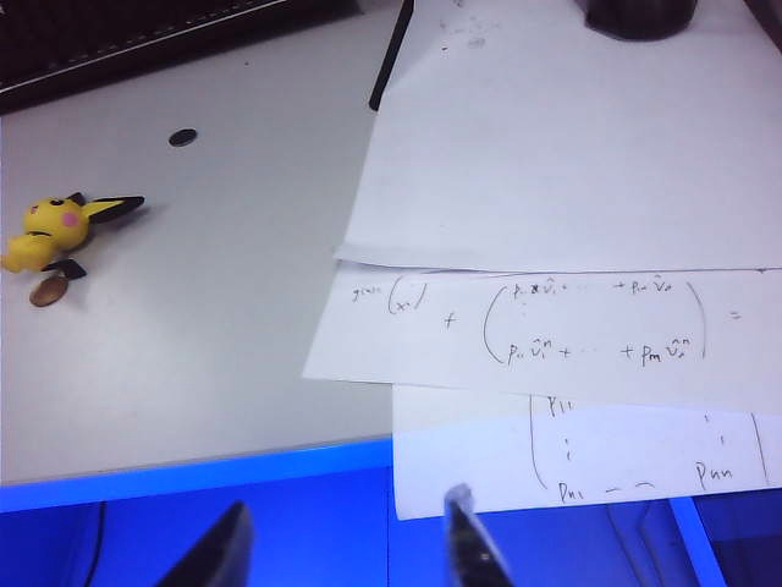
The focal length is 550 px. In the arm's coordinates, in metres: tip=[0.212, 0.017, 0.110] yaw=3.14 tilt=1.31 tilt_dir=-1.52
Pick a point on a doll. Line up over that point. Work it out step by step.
Doll: pixel (55, 225)
Spot straight below the gripper: below the image
Offset right in the image ≈ -0.196 m
Offset up in the image ≈ 0.190 m
Image right, in the arm's axes = (cos(yaw), sin(yaw)) = (cos(3.14), sin(3.14)) = (-1.000, 0.002)
Image up, in the arm's axes = (-sin(yaw), cos(yaw)) = (-0.002, -1.000)
Move = offset right × image right + offset up × image up = -0.196 × (-1.000, 0.002) + 0.190 × (-0.002, -1.000) = (0.196, -0.190) m
Target = tip + move = (0.212, 0.017) + (0.196, -0.190) = (0.408, -0.173) m
Distance to move = √(0.196² + (-0.190)²) = 0.273 m
Already lined up (within 0.02 m)? 0.273 ≥ 0.02, so no
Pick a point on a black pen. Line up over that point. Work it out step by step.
Black pen: pixel (391, 55)
Spot straight below the gripper: below the image
Offset right in the image ≈ -0.020 m
Offset up in the image ≈ 0.361 m
Image right, in the arm's axes = (cos(yaw), sin(yaw)) = (cos(3.14), sin(3.14)) = (-1.000, 0.002)
Image up, in the arm's axes = (-sin(yaw), cos(yaw)) = (-0.002, -1.000)
Move = offset right × image right + offset up × image up = -0.020 × (-1.000, 0.002) + 0.361 × (-0.002, -1.000) = (0.019, -0.361) m
Target = tip + move = (0.212, 0.017) + (0.019, -0.361) = (0.231, -0.344) m
Distance to move = √(0.019² + (-0.361)²) = 0.361 m
Already lined up (within 0.02 m)? 0.361 ≥ 0.02, so no
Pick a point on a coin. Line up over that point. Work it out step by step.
Coin: pixel (50, 291)
Spot straight below the gripper: below the image
Offset right in the image ≈ -0.199 m
Offset up in the image ≈ 0.161 m
Image right, in the arm's axes = (cos(yaw), sin(yaw)) = (cos(3.14), sin(3.14)) = (-1.000, 0.002)
Image up, in the arm's axes = (-sin(yaw), cos(yaw)) = (-0.002, -1.000)
Move = offset right × image right + offset up × image up = -0.199 × (-1.000, 0.002) + 0.161 × (-0.002, -1.000) = (0.199, -0.161) m
Target = tip + move = (0.212, 0.017) + (0.199, -0.161) = (0.411, -0.144) m
Distance to move = √(0.199² + (-0.161)²) = 0.256 m
Already lined up (within 0.02 m)? 0.256 ≥ 0.02, so no
